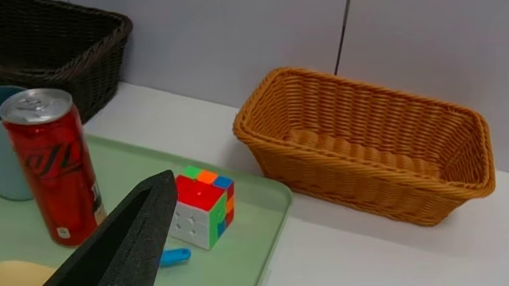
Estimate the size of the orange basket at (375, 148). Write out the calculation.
True span ~ 29.0 cm
Edge pixels: (236, 117), (494, 178)
Span in pixels = sqrt((494 - 236)**2 + (178 - 117)**2) = 265 px
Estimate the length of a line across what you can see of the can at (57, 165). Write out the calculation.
True span ~ 5.5 cm
Edge pixels: (25, 178), (88, 153)
Span in pixels = sqrt((88 - 25)**2 + (178 - 153)**2) = 68 px
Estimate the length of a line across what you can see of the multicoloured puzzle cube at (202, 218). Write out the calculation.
True span ~ 7.9 cm
Edge pixels: (199, 246), (208, 171)
Span in pixels = sqrt((208 - 199)**2 + (246 - 171)**2) = 76 px
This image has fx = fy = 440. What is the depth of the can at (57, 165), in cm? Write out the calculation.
Depth = focal length * true span / span in pixels = 440 * 5.5 / 68 = 35.6 cm
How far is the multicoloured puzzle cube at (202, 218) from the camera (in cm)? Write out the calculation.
Depth = focal length * true span / span in pixels = 440 * 7.9 / 76 = 45.7 cm
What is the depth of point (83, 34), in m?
0.64
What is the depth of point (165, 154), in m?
0.56
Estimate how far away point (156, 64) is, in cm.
67.0
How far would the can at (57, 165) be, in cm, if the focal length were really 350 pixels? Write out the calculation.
Depth = focal length * true span / span in pixels = 350 * 5.5 / 68 = 28.3 cm
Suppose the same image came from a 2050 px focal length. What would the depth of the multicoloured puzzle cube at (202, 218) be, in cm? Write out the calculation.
Depth = focal length * true span / span in pixels = 2050 * 7.9 / 76 = 213.1 cm
